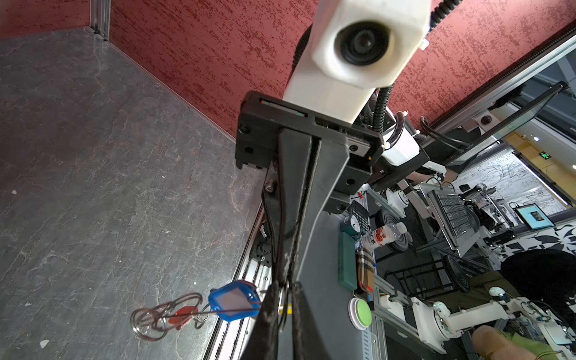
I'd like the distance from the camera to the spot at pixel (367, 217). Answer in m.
Its depth is about 1.029 m.
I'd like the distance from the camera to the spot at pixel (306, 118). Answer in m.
Its depth is about 0.130 m.
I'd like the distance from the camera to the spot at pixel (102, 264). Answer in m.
Its depth is about 0.372 m.
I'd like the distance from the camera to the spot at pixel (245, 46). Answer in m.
Its depth is about 0.623 m.
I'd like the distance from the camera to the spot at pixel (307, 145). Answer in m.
Its depth is about 0.120 m.
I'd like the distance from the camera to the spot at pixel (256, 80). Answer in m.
Its depth is about 0.678 m.
